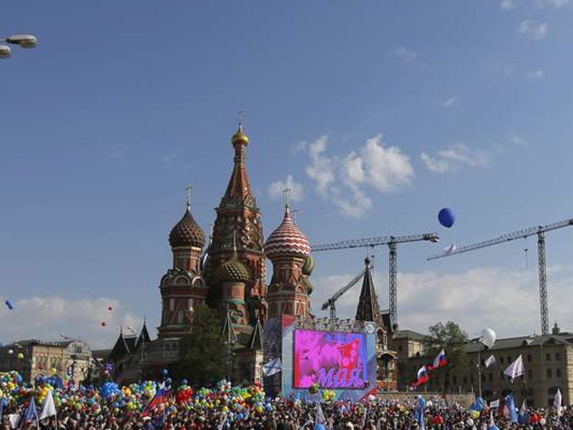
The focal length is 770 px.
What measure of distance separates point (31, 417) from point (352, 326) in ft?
134

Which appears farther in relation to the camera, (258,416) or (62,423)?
(258,416)

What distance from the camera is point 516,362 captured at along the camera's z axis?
35285 millimetres

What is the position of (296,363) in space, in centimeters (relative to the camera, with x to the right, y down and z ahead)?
(77, 1100, 5710)

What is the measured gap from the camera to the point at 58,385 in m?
42.0

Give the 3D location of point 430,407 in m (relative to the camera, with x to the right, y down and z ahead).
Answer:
(8.32, 11.16, 43.79)

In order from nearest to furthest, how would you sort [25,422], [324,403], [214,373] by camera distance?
[25,422]
[324,403]
[214,373]

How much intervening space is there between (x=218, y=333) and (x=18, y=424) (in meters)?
48.3

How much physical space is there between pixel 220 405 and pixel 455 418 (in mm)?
10478

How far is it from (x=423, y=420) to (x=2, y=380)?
22.2 metres

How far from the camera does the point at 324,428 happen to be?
73.1 feet

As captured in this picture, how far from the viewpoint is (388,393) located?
7093 centimetres

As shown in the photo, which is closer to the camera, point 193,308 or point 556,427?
point 556,427

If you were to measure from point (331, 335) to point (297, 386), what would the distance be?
5034 millimetres

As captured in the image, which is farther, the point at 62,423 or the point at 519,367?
the point at 519,367

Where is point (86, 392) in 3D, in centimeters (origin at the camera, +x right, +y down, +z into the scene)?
(-1024, 926, 4150)

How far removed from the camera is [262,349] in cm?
7552

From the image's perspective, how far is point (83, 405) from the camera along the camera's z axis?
113 feet

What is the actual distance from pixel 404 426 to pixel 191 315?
184 ft

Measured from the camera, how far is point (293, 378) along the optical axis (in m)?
56.6

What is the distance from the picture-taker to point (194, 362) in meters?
69.9

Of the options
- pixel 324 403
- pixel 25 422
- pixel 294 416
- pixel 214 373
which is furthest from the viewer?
pixel 214 373

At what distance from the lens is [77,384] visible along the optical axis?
54769 millimetres
